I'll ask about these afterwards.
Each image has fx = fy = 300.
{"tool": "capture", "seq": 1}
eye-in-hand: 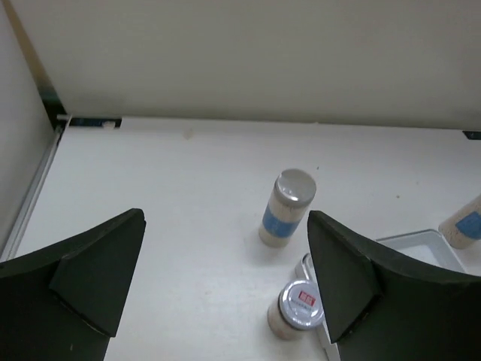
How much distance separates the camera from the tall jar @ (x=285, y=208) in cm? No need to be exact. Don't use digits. Forty-two centimetres
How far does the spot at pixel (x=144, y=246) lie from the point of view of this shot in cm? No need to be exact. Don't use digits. Fifty centimetres
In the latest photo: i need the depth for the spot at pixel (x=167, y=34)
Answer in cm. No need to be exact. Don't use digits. Fifty-five centimetres
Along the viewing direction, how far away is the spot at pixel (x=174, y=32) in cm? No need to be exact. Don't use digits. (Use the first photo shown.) Fifty-five centimetres
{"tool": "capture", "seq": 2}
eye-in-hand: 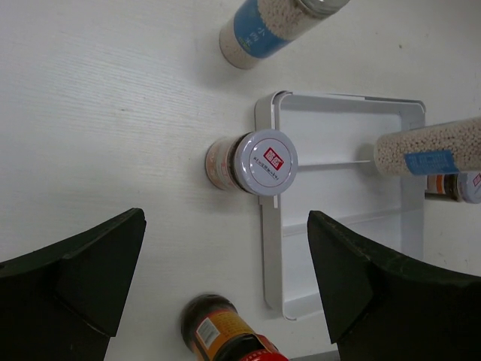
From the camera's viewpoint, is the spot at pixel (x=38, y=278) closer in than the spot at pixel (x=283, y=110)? Yep
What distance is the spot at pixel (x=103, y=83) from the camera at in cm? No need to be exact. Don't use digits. Twenty-nine centimetres
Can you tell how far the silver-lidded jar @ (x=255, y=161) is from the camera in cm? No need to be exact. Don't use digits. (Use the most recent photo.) Twenty-six centimetres
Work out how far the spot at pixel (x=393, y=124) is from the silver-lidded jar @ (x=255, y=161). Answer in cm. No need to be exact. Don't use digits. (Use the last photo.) Thirty-one centimetres
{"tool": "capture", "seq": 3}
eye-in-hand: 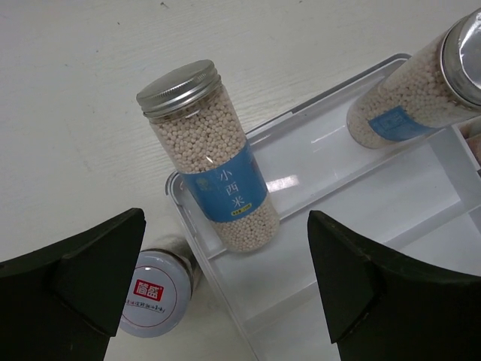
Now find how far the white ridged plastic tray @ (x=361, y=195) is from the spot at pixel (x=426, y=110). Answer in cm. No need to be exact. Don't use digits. Twelve centimetres
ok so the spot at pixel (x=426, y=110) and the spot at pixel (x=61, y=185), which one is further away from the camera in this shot The spot at pixel (x=61, y=185)
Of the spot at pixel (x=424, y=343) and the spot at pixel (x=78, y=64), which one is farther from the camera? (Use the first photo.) The spot at pixel (x=78, y=64)
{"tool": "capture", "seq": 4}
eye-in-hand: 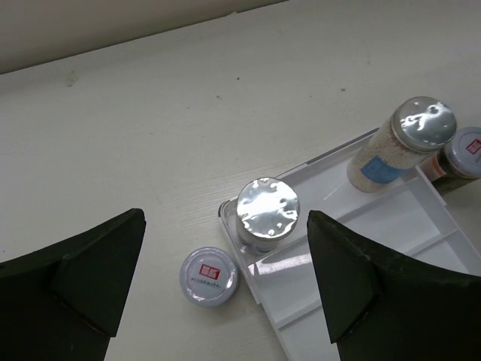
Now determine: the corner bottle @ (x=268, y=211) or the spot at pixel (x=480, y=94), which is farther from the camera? The spot at pixel (x=480, y=94)
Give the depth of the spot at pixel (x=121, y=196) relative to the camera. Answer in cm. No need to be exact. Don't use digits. Forty-four centimetres
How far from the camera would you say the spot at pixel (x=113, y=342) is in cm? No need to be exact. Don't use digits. Thirty-eight centimetres
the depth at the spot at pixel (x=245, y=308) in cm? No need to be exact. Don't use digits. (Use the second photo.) Thirty-seven centimetres
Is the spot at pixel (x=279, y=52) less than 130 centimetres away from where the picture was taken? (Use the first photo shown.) Yep
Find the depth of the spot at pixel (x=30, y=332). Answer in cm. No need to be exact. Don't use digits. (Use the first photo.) Seven centimetres
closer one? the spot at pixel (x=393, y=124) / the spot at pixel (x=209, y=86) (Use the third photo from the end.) The spot at pixel (x=209, y=86)
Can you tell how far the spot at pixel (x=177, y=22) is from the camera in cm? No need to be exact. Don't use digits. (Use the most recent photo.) Fifty-four centimetres
